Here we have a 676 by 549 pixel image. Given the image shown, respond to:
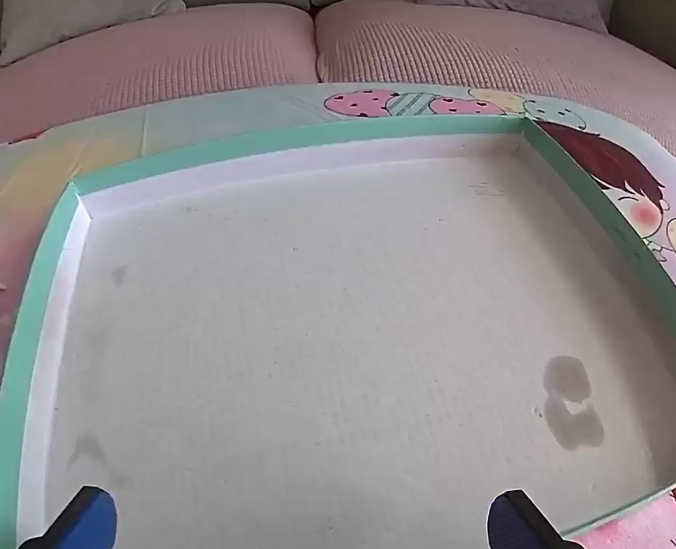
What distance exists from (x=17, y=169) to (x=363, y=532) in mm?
384

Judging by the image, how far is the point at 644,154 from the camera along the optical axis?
31.5 cm

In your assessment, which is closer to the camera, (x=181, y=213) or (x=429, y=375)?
(x=429, y=375)

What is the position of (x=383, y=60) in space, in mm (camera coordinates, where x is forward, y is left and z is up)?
(473, -55, 248)

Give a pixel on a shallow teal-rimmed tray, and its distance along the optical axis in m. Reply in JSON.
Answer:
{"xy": [39, 313], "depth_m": 0.173}

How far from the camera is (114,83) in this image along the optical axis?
0.451 metres

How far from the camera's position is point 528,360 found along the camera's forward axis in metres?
0.174

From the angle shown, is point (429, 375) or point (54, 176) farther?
point (54, 176)

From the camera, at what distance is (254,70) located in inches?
18.12

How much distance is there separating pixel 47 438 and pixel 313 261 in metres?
0.145

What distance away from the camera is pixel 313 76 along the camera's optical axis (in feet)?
1.612

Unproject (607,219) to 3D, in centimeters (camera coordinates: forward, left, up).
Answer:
(21.2, -14.6, 3.6)

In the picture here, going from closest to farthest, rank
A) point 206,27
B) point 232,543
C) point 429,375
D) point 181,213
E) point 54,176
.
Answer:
1. point 232,543
2. point 429,375
3. point 181,213
4. point 54,176
5. point 206,27

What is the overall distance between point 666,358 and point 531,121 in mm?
168

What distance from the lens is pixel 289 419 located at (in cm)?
15.7

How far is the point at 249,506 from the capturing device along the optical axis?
5.29 inches

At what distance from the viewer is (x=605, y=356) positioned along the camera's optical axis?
0.576ft

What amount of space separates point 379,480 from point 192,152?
0.199 metres
